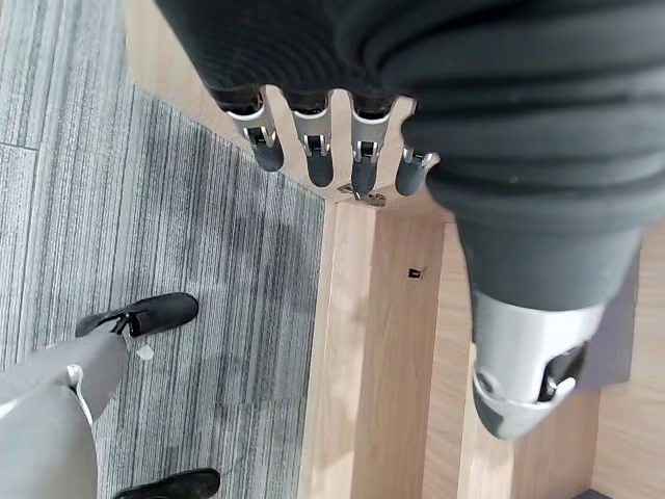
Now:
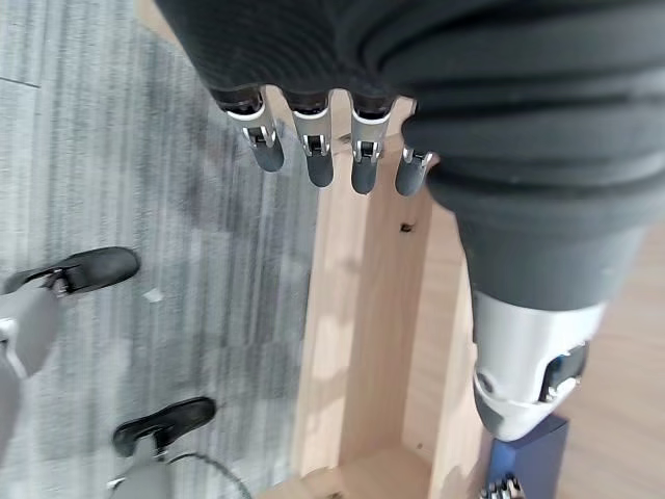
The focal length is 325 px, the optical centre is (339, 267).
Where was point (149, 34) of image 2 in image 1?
[148, 97]
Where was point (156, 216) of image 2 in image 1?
[150, 271]
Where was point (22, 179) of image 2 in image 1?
[16, 240]
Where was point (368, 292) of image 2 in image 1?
[375, 342]
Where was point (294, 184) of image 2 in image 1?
[295, 233]
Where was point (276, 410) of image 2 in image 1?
[277, 476]
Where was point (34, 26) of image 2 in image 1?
[35, 92]
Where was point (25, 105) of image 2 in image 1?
[22, 167]
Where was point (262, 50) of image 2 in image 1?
on the gripper
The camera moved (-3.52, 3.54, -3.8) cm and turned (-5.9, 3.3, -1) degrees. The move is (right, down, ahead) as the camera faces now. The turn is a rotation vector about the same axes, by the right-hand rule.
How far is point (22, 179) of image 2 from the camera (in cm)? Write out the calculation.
In image 1: (16, 240)
Lens distortion: small
With the camera's turn undone = (16, 240) rotated by (5.9, -3.3, 1) degrees = (-28, 197)
Parallax in x = -28 − 22 = -50 px
Pixels from centre = -28 − 339 = -367 px
Depth = (focal length × move right − pixels from centre × move ahead) / parallax = (325 × (-3.52) − (-367) × (-3.8)) / (-50) = (-1144 − 1394.6) / (-50) = -2538.6 / (-50) = 50.8 cm
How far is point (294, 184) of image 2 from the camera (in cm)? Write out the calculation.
In image 1: (295, 233)
Lens distortion: small
With the camera's turn undone = (295, 233) rotated by (5.9, -3.3, 1) degrees = (276, 197)
Parallax in x = 276 − 294 = -18 px
Pixels from centre = 276 − 339 = -63 px
Depth = (focal length × move right − pixels from centre × move ahead) / parallax = (325 × (-3.52) − (-63) × (-3.8)) / (-18) = (-1144 − 239.4) / (-18) = -1383.4 / (-18) = 76.9 cm
